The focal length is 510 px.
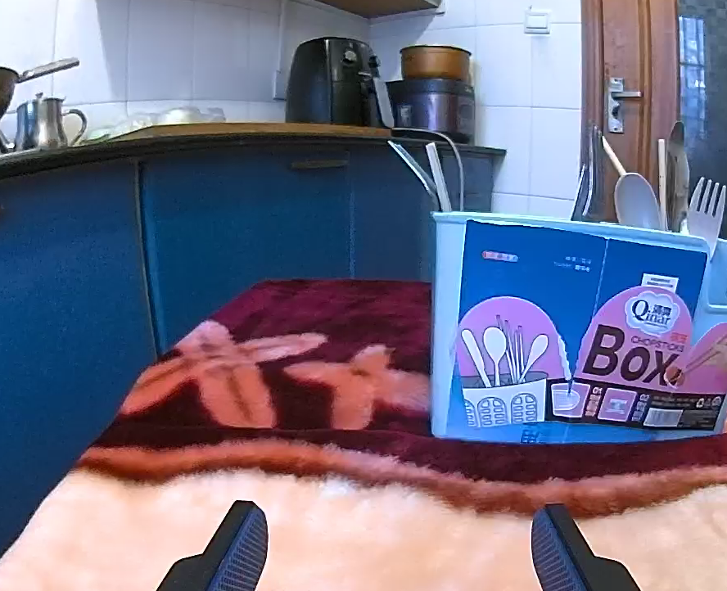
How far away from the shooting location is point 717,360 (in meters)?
0.227

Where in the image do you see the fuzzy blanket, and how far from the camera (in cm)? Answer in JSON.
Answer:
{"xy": [415, 555], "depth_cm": 17.0}

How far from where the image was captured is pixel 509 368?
0.781ft

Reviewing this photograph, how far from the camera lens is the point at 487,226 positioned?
0.221 meters

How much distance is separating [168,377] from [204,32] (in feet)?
3.947

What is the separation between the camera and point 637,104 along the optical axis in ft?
4.257

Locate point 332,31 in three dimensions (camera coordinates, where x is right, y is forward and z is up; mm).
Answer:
(-120, 1592, 925)

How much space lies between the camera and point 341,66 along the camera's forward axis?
121.6 cm

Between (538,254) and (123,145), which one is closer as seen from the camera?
(538,254)

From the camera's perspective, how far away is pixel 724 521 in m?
0.165

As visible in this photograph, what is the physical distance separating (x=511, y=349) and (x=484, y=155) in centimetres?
141.6

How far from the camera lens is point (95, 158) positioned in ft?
1.862

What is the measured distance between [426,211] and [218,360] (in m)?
0.996

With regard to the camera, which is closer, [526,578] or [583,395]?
[526,578]

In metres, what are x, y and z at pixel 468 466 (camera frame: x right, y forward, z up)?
(0.049, 0.223, -0.079)

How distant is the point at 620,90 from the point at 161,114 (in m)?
1.259

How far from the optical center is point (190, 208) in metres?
0.713

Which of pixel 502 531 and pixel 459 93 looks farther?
pixel 459 93
